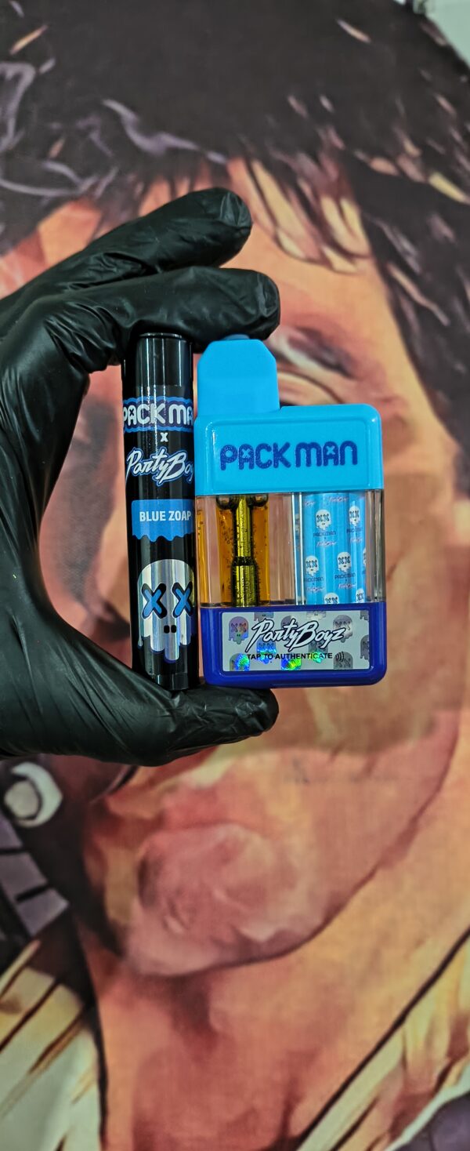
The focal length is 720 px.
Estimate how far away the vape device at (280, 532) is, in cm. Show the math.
Endpoints: (261, 342), (267, 686)
Real size ≈ 8.1 cm
Size in pixels = sqrt((267 - 261)^2 + (686 - 342)^2) = 344 px
Depth = focal length * real size / size in pixels = 720 * 8.1 / 344 = 17.0 cm
